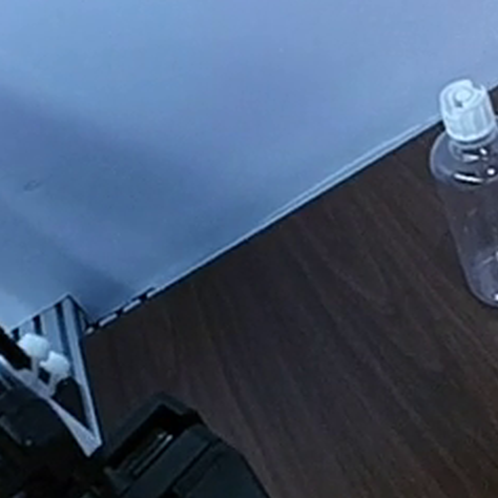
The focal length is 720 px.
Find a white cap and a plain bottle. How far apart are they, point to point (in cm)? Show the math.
White cap: pixel (467, 110), depth ≈ 42.4 cm
Plain bottle: pixel (482, 152), depth ≈ 43.8 cm
Difference across the image ≈ 2.8 cm
Depth difference = 43.8 - 42.4 = 1.4 cm
Total distance = √(difference across the image² + depth difference²) = √(2.8² + 1.4²) = 3.1 cm
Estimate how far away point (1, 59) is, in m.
0.588
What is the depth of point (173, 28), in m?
0.630
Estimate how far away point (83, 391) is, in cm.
63.9
